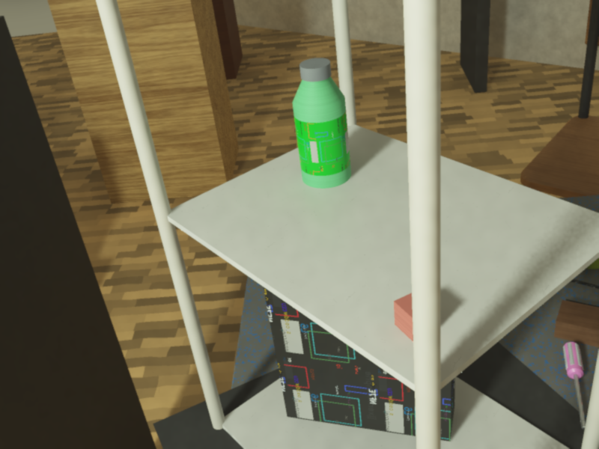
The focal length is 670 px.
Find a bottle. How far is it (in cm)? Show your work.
Position in the image: (321, 126)
Endpoints: (314, 58), (327, 187)
Apparent size = √((327 - 314)² + (187 - 58)²) = 130 px
Actual size ≈ 13.1 cm
Distance from the camera = focal length × actual size / apparent size = 670 × 13.1 / 130 = 67.5 cm
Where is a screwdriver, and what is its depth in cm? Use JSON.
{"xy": [575, 373], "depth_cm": 85.4}
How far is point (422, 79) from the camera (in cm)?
32.2
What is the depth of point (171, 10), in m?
2.31
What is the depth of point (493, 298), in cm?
52.4
